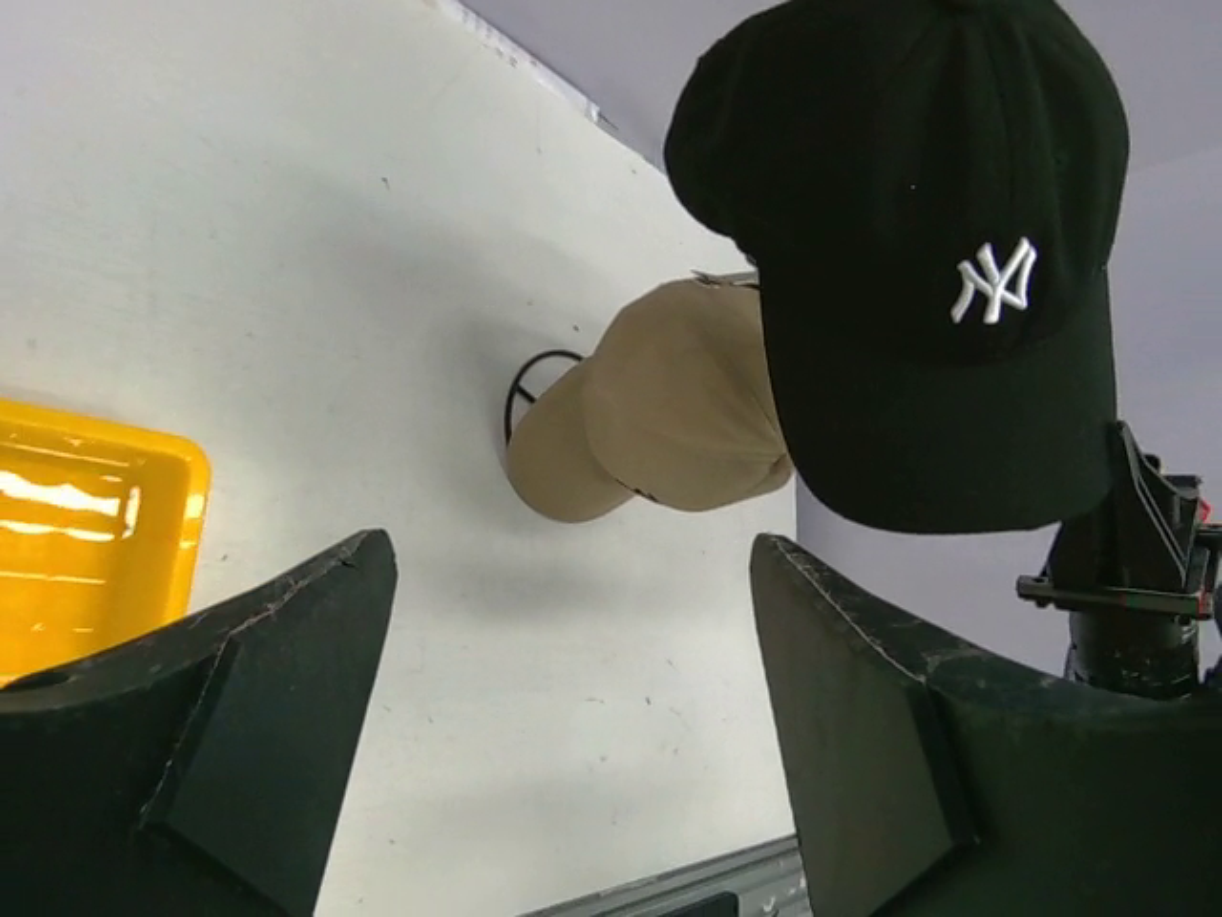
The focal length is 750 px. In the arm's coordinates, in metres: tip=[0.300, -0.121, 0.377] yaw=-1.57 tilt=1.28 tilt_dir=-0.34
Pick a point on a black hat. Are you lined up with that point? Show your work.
Black hat: at (913, 161)
Going straight down, the gripper lands at: (73, 606)
Offset right in the image ~ 0.151 m
Offset up in the image ~ 0.156 m
Image right, in the arm's axes = (cos(yaw), sin(yaw)) = (cos(-1.57), sin(-1.57)) = (0.001, -1.000)
Image up, in the arm's axes = (-sin(yaw), cos(yaw)) = (1.000, 0.001)
Move = offset right * image right + offset up * image up = 0.151 * (0.001, -1.000) + 0.156 * (1.000, 0.001) = (0.156, -0.151) m
New position = tip + move = (0.300, -0.121) + (0.156, -0.151) = (0.456, -0.272) m
Distance to move = sqrt(0.156**2 + (-0.151)**2) = 0.217 m
Lined up (within 0.02 m)? 0.217 >= 0.02, so no
